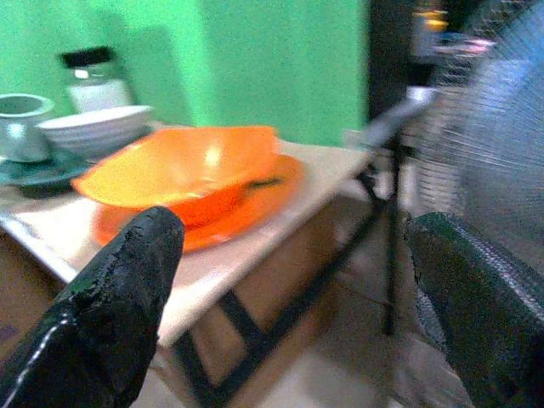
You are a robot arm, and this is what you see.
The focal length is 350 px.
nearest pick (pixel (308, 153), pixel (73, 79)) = Pixel (308, 153)
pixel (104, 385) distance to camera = 6 centimeters
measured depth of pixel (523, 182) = 35 centimeters
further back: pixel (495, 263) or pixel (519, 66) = Pixel (519, 66)
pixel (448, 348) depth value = 8 centimeters
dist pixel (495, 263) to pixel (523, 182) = 36 centimeters
